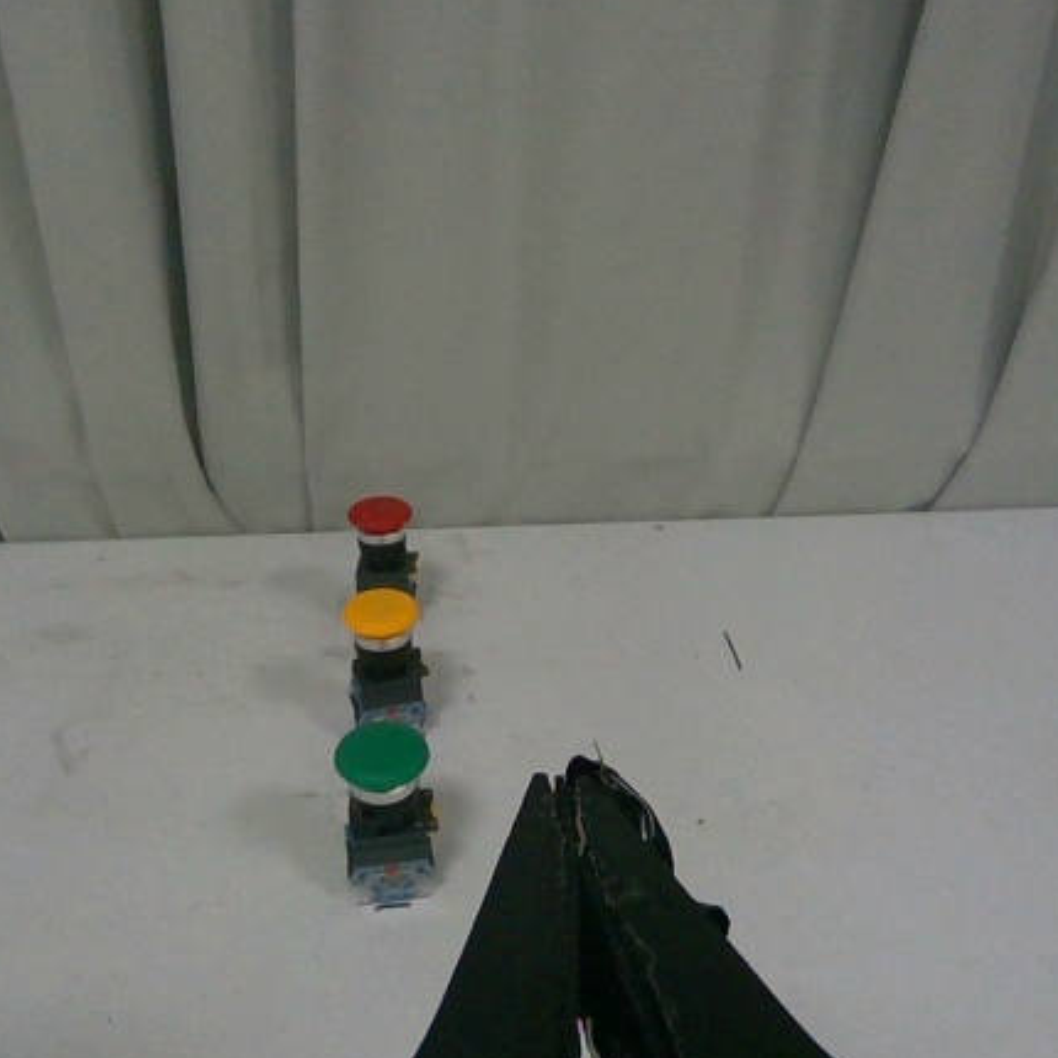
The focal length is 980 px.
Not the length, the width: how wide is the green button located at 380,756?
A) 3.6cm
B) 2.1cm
A)
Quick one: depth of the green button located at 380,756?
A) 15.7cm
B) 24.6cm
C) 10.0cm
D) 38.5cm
D)
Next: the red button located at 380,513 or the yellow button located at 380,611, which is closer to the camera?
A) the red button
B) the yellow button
B)
